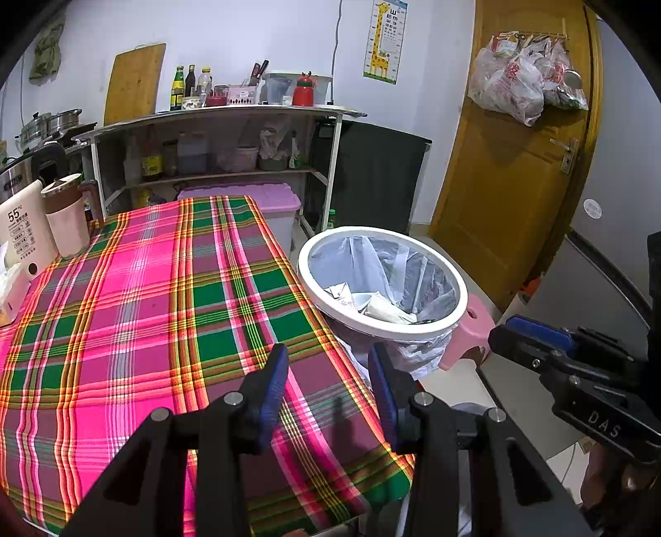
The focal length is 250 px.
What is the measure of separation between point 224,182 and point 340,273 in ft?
3.32

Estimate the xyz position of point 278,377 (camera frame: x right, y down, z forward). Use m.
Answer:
(-0.020, 0.039, 0.100)

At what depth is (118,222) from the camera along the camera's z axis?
0.38m

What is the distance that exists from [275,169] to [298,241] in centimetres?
41.7

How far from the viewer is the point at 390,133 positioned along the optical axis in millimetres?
1221

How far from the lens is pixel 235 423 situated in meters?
0.07

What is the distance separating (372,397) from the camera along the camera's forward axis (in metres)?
0.20

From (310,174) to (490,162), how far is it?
1.02 meters

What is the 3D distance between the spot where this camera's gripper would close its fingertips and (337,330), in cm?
15.6

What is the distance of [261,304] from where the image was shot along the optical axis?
0.27 meters

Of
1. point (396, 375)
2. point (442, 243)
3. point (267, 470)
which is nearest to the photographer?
point (396, 375)

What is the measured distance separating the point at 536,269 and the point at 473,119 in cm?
94.5

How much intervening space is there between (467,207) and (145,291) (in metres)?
1.59

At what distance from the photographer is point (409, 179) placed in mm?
1415

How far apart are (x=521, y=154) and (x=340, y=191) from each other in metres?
1.04

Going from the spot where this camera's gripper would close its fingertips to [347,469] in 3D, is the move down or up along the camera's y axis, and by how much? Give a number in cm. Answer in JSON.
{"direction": "down", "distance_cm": 9.8}

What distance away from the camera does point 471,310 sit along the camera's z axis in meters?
0.86

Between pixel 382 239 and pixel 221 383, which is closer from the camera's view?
pixel 221 383

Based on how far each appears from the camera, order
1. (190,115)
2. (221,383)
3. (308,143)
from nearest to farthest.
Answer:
(221,383) → (190,115) → (308,143)

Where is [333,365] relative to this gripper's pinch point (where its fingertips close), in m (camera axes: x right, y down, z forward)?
(0.006, 0.038, 0.090)

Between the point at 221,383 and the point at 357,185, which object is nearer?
the point at 221,383

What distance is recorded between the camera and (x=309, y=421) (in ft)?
0.58

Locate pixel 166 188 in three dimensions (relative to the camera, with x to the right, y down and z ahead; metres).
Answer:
(-0.839, -0.501, 1.074)

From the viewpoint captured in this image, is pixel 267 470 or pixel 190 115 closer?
pixel 267 470

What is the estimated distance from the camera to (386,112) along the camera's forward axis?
128.1 cm

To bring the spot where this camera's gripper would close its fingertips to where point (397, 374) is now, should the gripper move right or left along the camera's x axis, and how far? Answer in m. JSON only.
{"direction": "right", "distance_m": 0.028}

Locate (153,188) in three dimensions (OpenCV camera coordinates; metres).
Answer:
(-0.913, -0.502, 1.041)
